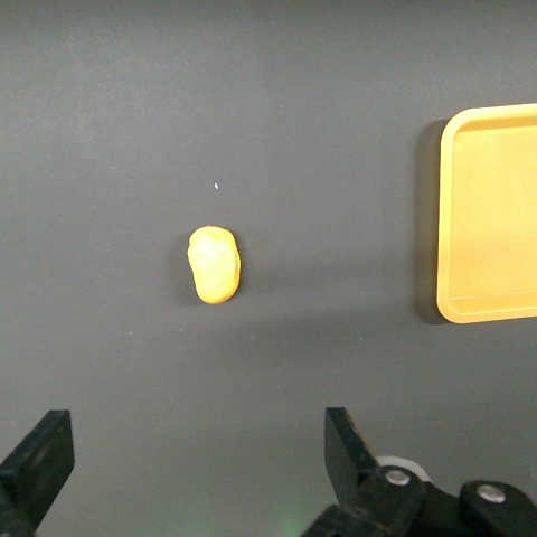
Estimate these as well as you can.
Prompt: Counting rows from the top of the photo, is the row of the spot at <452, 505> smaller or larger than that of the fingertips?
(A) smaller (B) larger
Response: (B)

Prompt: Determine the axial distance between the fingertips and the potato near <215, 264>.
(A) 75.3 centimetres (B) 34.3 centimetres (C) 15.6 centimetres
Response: (B)

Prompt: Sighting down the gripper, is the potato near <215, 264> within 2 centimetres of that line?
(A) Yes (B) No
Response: (B)

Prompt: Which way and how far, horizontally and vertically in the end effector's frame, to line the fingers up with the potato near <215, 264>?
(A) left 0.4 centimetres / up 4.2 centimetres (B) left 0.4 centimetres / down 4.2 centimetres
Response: (A)

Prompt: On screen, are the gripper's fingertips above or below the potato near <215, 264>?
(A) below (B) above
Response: (A)

